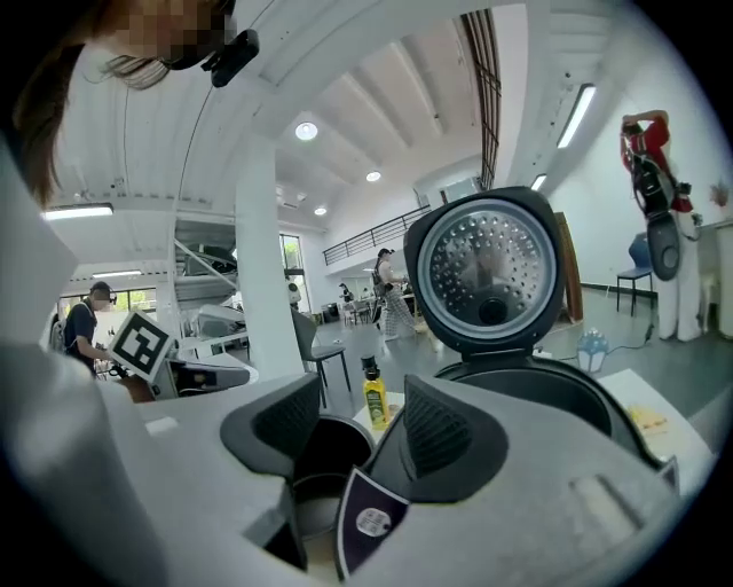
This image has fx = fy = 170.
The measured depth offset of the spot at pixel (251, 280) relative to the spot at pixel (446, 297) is 2 ft.
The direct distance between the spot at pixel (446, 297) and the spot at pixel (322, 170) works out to 21 ft.
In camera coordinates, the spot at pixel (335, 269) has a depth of 24 ft.
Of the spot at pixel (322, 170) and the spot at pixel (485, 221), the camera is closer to the spot at pixel (485, 221).
